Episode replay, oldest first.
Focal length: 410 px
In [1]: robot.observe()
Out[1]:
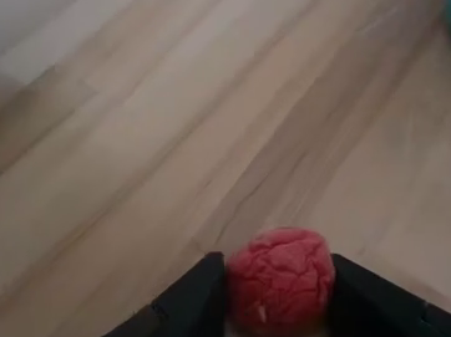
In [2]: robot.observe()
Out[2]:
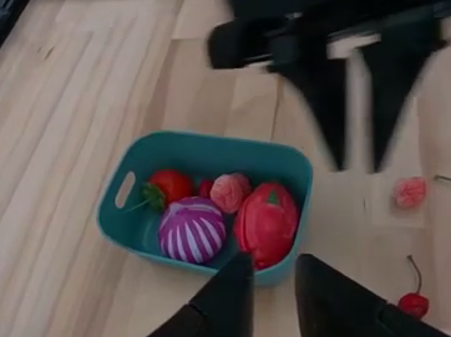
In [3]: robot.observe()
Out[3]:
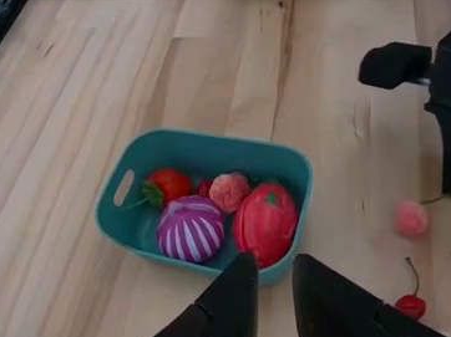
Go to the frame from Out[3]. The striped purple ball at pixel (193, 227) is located 20.1 cm from the end effector's fingertips.
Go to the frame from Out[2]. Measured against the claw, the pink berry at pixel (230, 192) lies left.
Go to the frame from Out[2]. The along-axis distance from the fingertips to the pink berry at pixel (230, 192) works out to 21.4 cm.
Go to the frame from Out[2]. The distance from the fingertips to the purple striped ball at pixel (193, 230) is 20.1 cm.
